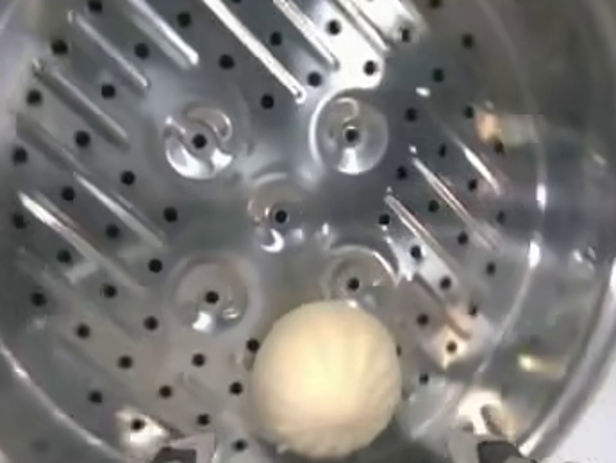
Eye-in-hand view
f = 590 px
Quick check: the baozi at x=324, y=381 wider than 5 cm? Yes
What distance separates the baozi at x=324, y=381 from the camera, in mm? 247 mm.
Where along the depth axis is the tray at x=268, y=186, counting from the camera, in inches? Roughly 11.0 in from the viewpoint.
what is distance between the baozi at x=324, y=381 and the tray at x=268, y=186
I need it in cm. It's about 9.7 cm.
